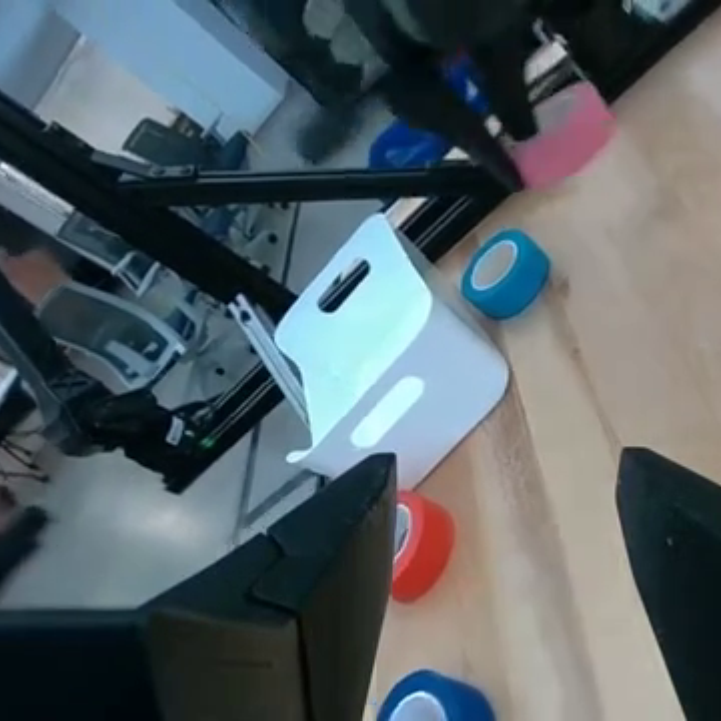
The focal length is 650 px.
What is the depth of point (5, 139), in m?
0.47
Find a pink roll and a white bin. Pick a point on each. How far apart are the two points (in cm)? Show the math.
Pink roll: at (575, 119), depth: about 33.3 cm
White bin: at (403, 367), depth: about 37.1 cm
Offset across the image: about 15.7 cm
Depth offset = 37.1 - 33.3 = 3.8 cm
Total distance = sqrt(offset across the image^2 + depth offset^2) = sqrt(15.7^2 + 3.8^2) = 16.2 cm
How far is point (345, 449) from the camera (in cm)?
39.2
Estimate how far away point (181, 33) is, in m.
4.45
